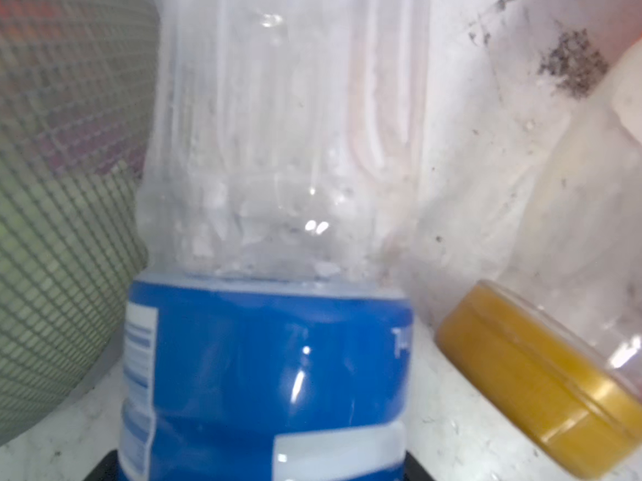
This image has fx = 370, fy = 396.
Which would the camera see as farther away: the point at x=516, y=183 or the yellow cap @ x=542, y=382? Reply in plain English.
The point at x=516, y=183 is further away.
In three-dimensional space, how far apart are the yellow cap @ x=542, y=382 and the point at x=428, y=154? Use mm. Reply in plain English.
Estimated: 66 mm.
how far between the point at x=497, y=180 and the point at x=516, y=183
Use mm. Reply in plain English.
approx 5 mm
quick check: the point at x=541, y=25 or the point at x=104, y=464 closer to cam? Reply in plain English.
The point at x=104, y=464 is nearer the lens.
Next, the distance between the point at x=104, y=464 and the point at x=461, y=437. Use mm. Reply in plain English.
Roughly 97 mm.
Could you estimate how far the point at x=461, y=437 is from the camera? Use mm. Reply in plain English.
114 mm or so.
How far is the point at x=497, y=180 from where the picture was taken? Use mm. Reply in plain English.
117 mm or so.
